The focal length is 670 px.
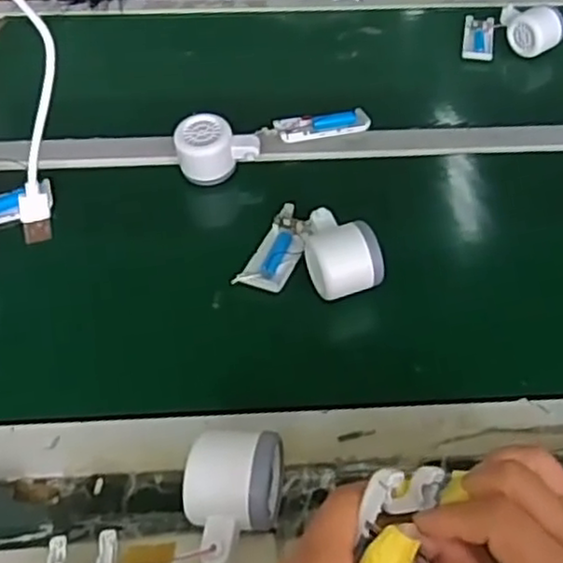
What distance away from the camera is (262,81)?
867mm

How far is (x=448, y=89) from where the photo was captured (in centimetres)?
83.3

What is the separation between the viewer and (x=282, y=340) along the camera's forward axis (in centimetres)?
59.9

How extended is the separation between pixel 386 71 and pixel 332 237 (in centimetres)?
36.6

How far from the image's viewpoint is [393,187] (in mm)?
788

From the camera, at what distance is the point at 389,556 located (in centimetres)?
30.8

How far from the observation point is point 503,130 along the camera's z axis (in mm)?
752

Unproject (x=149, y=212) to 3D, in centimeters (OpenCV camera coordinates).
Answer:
(-16.2, -8.8, 85.0)

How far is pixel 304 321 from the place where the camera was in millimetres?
599

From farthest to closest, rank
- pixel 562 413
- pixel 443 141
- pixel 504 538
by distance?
pixel 443 141 → pixel 562 413 → pixel 504 538

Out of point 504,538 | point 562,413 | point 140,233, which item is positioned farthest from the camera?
point 140,233

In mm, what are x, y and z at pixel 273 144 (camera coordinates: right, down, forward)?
(-8, -150, 721)

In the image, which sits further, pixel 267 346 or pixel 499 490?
pixel 267 346

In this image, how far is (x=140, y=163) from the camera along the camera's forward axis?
725 mm

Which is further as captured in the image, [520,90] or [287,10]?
[287,10]

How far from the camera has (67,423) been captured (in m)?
0.532

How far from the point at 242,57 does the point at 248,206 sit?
0.845 feet

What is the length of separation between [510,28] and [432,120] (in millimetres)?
162

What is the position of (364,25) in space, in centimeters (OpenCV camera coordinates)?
(11.6, -35.8, 89.6)

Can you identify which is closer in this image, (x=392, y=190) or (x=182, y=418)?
(x=182, y=418)

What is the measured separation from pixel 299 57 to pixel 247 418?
53.1 centimetres

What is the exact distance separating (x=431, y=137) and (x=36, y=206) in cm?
50.6

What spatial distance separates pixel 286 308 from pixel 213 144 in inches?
7.64
